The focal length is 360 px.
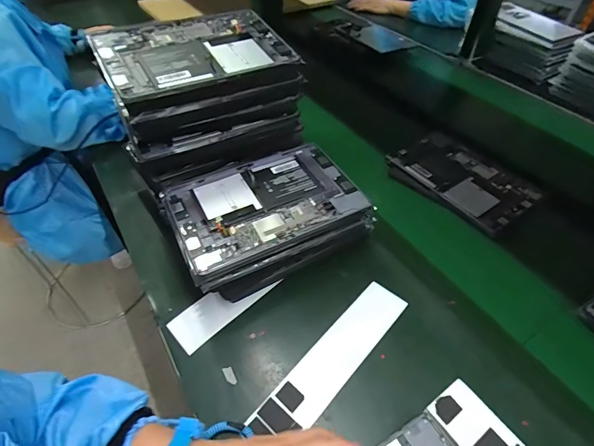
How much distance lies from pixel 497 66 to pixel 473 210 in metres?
0.624

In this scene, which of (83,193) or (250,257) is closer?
(250,257)

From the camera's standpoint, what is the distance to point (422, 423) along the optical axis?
385mm

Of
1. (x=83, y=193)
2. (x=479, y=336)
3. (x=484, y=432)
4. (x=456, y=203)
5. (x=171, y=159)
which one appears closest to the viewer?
(x=484, y=432)

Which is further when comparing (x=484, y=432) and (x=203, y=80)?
(x=203, y=80)

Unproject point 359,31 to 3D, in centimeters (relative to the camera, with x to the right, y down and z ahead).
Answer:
(19.7, -61.0, 114.2)

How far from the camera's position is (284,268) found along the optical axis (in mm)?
516

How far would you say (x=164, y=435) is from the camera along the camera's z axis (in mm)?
354

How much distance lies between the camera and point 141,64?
1.567ft

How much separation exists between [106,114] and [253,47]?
361mm

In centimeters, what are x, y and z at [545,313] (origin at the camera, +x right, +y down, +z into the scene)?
(35.0, 12.7, 50.8)

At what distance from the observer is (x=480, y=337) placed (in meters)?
0.472

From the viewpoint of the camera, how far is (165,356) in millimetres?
1160

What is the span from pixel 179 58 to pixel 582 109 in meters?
0.987

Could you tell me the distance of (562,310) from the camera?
19.81 inches

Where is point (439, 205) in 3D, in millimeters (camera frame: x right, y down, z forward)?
(256, -32, 645)

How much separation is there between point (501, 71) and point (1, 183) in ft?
4.347

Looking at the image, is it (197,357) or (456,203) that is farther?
(456,203)

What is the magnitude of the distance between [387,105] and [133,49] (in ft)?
2.586

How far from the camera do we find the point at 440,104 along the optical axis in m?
1.053

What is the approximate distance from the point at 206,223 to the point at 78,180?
2.003ft

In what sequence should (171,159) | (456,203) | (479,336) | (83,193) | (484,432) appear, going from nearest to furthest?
(484,432), (479,336), (171,159), (456,203), (83,193)

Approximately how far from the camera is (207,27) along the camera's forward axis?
54.9 cm
